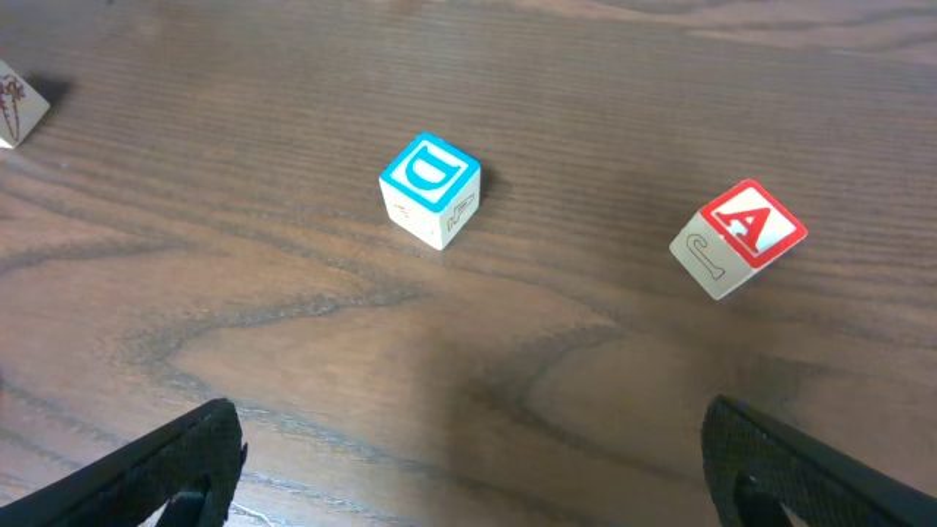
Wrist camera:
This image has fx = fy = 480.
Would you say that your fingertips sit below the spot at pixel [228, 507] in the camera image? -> no
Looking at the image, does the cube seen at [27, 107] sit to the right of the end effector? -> no
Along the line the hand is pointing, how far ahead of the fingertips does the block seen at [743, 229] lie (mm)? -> 91 mm
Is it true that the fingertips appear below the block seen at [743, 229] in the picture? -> yes
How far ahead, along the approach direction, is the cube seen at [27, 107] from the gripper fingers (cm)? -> 16.3 cm
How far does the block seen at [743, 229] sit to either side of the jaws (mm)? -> 101 mm right
